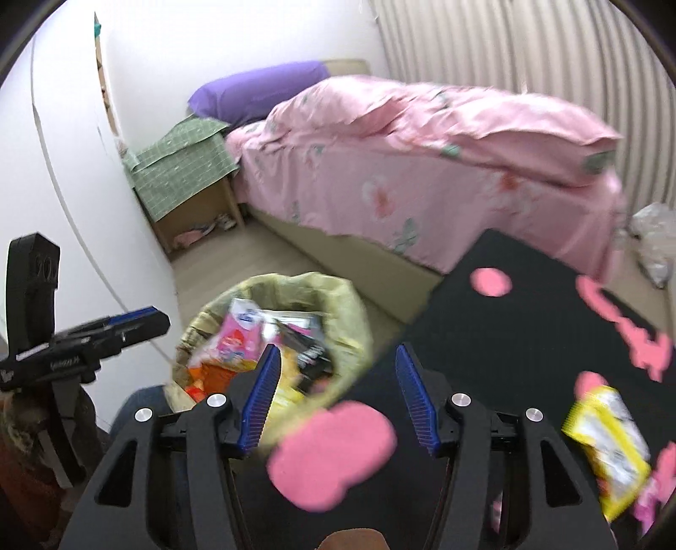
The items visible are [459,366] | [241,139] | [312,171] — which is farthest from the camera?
[241,139]

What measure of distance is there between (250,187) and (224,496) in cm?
154.7

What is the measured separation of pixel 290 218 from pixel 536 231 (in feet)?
3.16

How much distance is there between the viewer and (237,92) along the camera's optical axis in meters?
1.37

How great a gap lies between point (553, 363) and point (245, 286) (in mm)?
363

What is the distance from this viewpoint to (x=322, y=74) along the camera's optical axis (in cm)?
161.4

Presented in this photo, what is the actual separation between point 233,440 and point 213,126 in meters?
1.66

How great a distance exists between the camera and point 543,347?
7.20 inches

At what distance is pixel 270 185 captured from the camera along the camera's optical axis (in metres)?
1.12

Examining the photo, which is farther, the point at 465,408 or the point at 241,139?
the point at 241,139

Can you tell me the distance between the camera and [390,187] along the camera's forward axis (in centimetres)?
54.6

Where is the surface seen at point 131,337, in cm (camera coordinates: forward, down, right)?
(13.4, 3.6, -14.0)

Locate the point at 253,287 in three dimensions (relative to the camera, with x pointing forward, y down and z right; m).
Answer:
(0.333, 0.004, -0.112)

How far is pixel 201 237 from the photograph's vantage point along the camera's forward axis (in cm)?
173.0

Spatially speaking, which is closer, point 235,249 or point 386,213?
point 386,213

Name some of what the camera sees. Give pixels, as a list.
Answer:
- yellow wrapper (609,453)

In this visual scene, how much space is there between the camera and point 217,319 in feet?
1.04

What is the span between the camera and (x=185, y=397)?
211 millimetres
